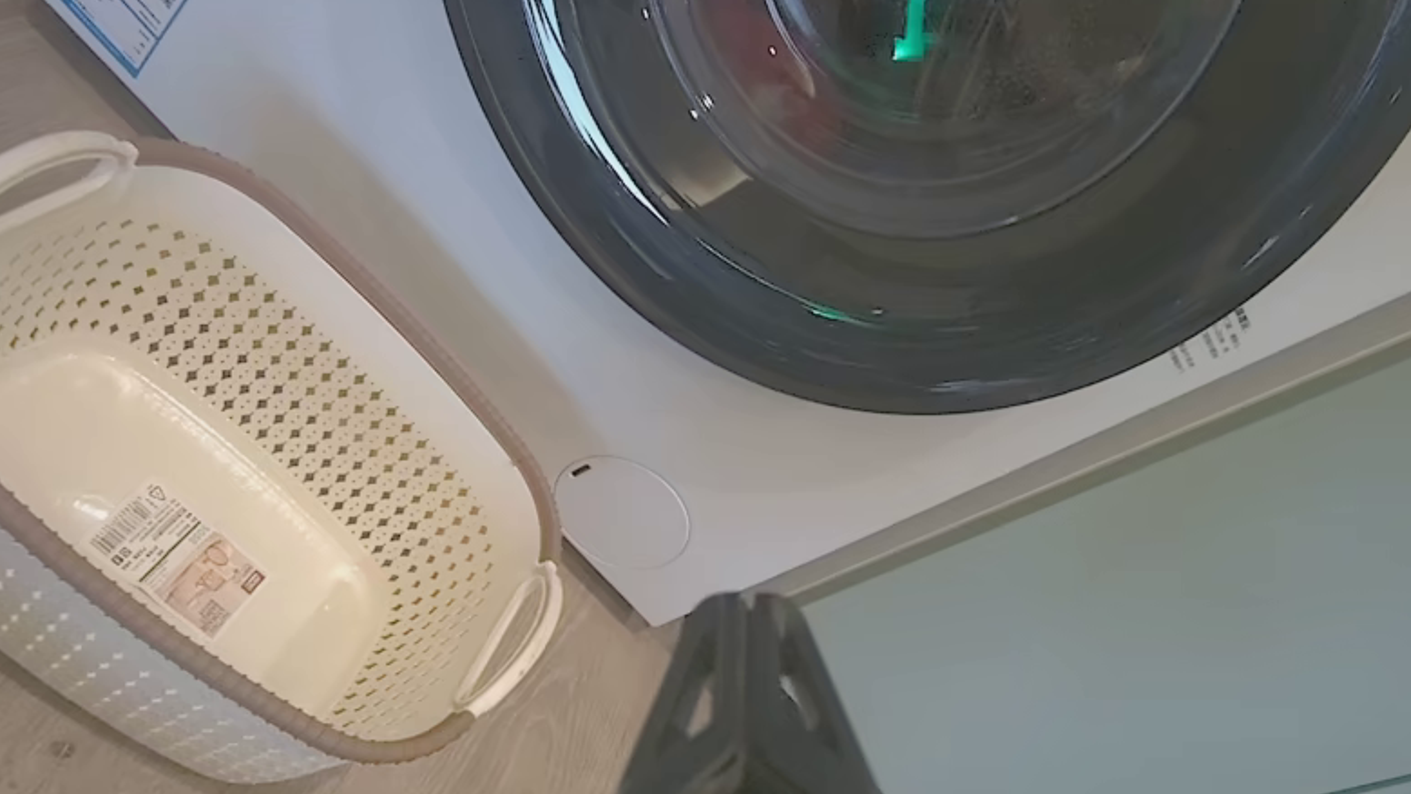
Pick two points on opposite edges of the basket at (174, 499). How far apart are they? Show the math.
Actual span ≈ 24.9 cm
Edges: (27, 667), (370, 278)
Apparent span = √((370 − 27)² + (667 − 278)²) = 519 px
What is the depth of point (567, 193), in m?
0.496
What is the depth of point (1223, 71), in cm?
42.8
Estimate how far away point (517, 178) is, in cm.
53.8
